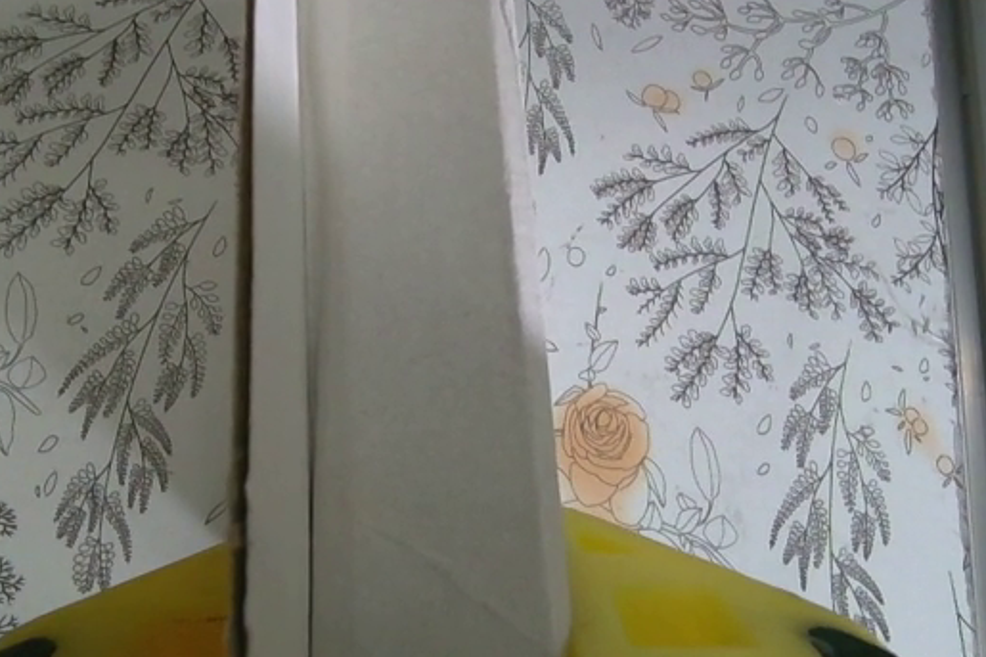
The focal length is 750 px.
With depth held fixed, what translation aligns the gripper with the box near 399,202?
Shift 3 mm left and 45 mm up.
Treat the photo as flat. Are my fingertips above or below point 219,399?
In the photo, the fingertips are below point 219,399.
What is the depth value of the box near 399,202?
Depth: 78 mm.
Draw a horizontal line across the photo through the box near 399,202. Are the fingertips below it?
Yes.
